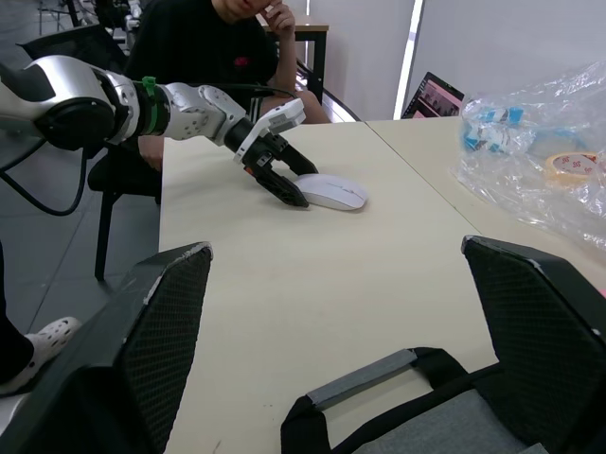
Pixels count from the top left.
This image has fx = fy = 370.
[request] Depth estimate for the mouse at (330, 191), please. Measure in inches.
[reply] 19.7 inches
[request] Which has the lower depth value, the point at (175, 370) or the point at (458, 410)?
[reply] the point at (175, 370)
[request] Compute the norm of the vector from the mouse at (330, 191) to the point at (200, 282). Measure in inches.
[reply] 16.3 inches
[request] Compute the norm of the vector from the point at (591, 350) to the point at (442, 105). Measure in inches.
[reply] 44.5 inches
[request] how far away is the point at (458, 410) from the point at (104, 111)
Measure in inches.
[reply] 15.3 inches
